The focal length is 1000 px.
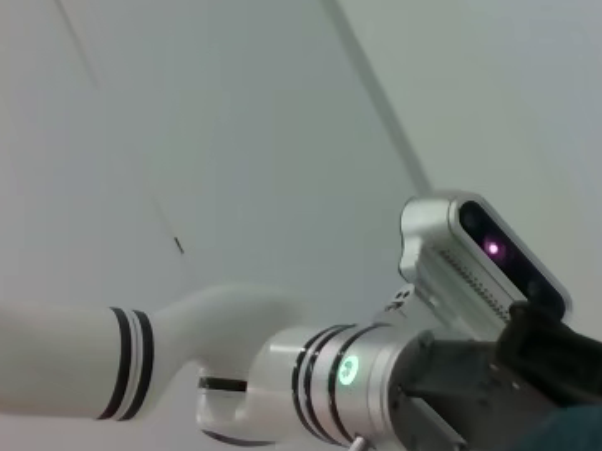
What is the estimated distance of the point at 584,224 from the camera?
3.522 ft

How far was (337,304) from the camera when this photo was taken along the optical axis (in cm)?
156.2

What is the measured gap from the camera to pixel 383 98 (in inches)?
61.77

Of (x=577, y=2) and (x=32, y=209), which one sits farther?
(x=32, y=209)

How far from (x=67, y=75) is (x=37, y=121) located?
0.085 m

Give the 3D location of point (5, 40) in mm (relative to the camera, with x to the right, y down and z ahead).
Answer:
(-455, -287, 1583)

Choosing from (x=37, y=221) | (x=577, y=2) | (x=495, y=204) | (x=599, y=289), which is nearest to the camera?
(x=577, y=2)

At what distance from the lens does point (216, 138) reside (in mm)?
1577

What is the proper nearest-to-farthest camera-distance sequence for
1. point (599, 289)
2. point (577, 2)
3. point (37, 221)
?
1. point (577, 2)
2. point (599, 289)
3. point (37, 221)

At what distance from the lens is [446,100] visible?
1292mm

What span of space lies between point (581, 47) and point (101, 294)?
2.939 feet

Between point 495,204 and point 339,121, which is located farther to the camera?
point 339,121

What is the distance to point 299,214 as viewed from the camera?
1.570 metres

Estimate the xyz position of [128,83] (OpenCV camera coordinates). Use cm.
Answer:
(-26.9, -22.2, 158.1)

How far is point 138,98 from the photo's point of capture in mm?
1580

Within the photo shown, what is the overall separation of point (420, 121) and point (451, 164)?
8.3 cm

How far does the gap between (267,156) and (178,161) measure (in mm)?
139

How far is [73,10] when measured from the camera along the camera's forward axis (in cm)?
158.8

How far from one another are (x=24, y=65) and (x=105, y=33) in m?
0.132

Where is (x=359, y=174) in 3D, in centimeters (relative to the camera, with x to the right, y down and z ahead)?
(9.1, -7.9, 157.3)

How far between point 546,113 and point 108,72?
790 millimetres

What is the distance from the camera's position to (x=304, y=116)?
5.177 ft

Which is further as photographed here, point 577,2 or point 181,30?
point 181,30
